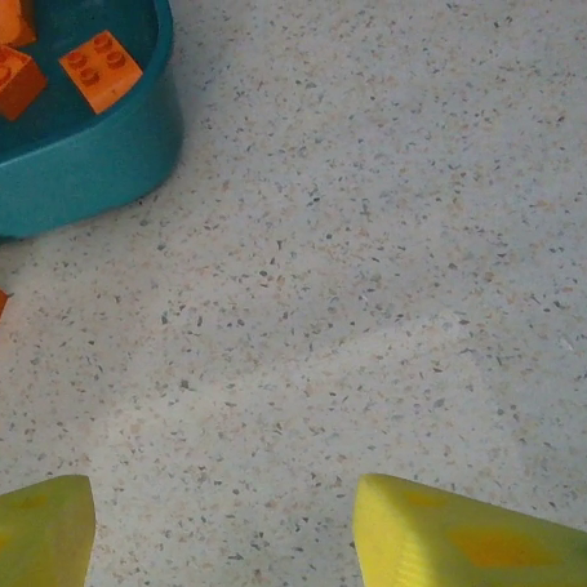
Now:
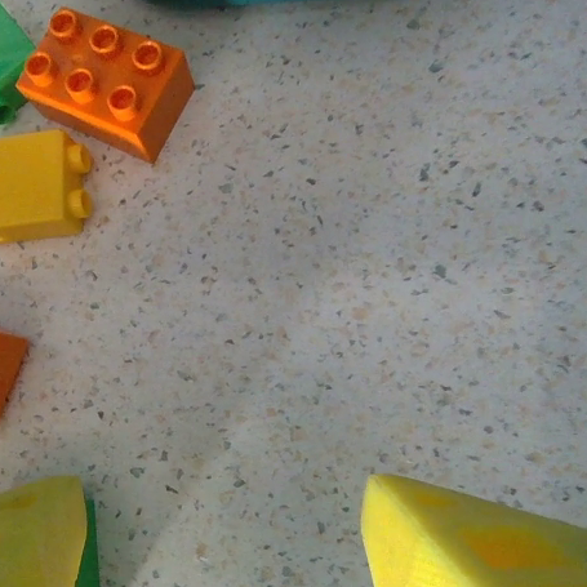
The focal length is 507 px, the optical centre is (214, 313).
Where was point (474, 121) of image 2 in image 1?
[190, 276]
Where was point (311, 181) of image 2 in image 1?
[91, 342]
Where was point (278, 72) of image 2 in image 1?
[61, 273]
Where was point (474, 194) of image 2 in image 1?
[198, 324]
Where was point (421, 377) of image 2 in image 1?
[183, 464]
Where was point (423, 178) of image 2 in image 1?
[164, 322]
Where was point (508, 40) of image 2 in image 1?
[203, 219]
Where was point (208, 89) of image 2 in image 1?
[17, 295]
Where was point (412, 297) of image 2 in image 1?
[168, 407]
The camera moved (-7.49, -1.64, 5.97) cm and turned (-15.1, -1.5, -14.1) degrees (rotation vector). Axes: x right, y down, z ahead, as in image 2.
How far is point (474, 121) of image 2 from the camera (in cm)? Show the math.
Match in image 1: (190, 276)
Lens distortion: small
Without the rotation = (190, 276) rotated by (15.1, 1.5, 14.1) degrees = (230, 134)
Parallax in x = 230 - 474 = -244 px
Pixels from centre = 230 - 214 = 16 px
Depth = (focal length * move right - pixels from centre * move ahead) / parallax = (507 * (-7.49) - 16 * 5.97) / (-244) = (-3797.43 - 95.52) / (-244) = -3892.95 / (-244) = 16.0 cm
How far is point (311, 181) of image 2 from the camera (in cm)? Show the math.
Match in image 1: (91, 342)
Lens distortion: small
Without the rotation = (91, 342) rotated by (15.1, 1.5, 14.1) degrees = (115, 178)
Parallax in x = 115 - 311 = -196 px
Pixels from centre = 115 - 214 = -99 px
Depth = (focal length * move right - pixels from centre * move ahead) / parallax = (507 * (-7.49) - (-99) * 5.97) / (-196) = (-3797.43 - (-591.03)) / (-196) = -3206.4 / (-196) = 16.4 cm
